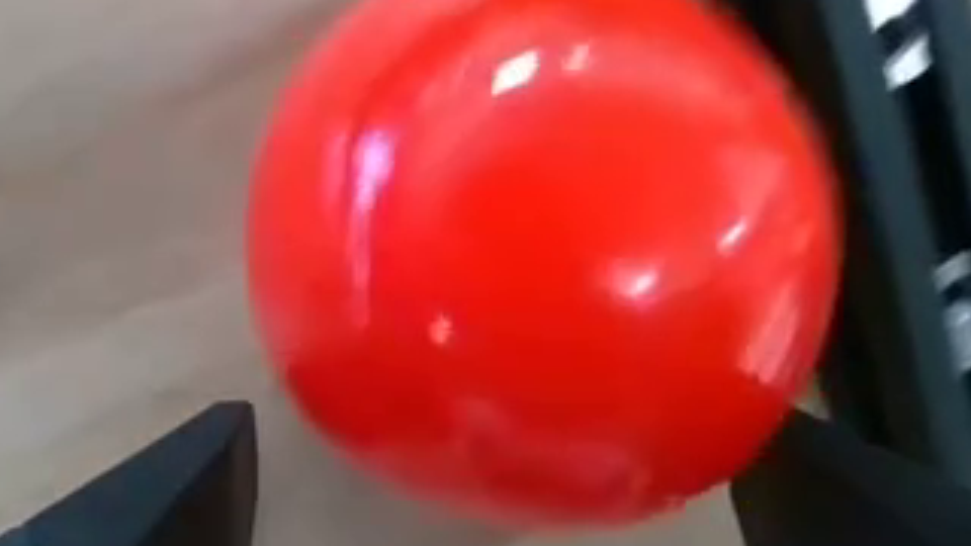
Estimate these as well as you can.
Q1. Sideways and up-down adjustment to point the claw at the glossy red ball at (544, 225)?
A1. 0.0 inches to the right and 1.2 inches up.

